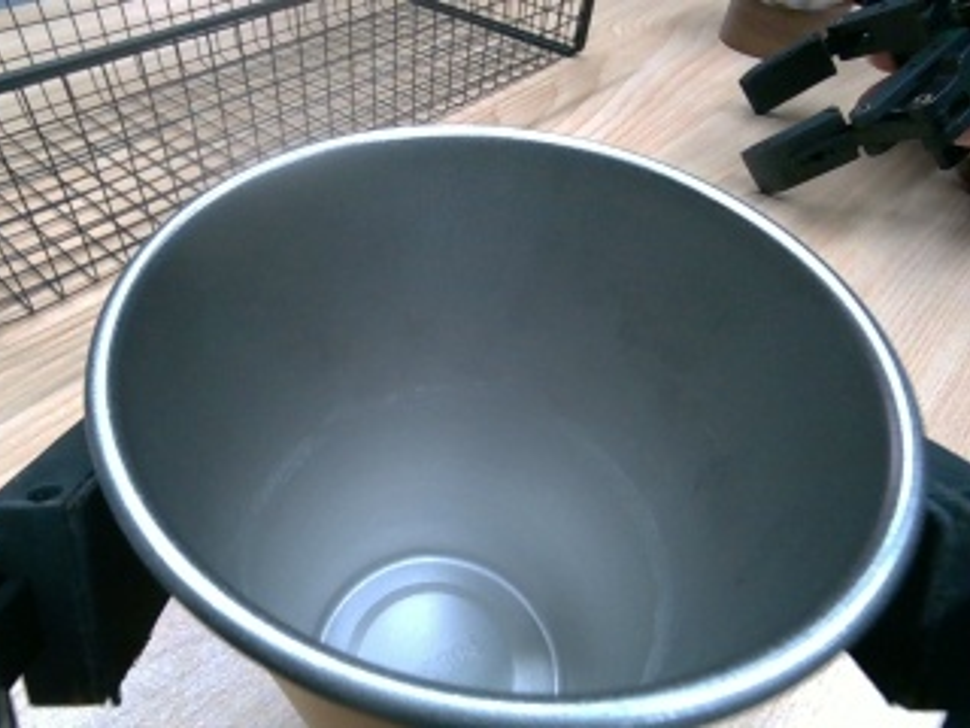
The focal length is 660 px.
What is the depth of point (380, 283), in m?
0.10
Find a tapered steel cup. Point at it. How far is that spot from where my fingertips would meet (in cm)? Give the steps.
Where the fingertips would meet: pixel (463, 402), depth ≈ 11.2 cm
Tapered steel cup: pixel (504, 441), depth ≈ 12.2 cm
Forward = object depth − fingertip depth = 12.2 − 11.2 = 1.0 cm
Right of the fingertips ≈ 0.9 cm
Down from the fingertips ≈ 0.8 cm
Total distance = √(forward² + right² + down²) = √(1.0² + 0.9² + 0.8²) = 1.6 cm
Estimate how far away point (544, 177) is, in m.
0.09
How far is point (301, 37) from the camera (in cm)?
38.2
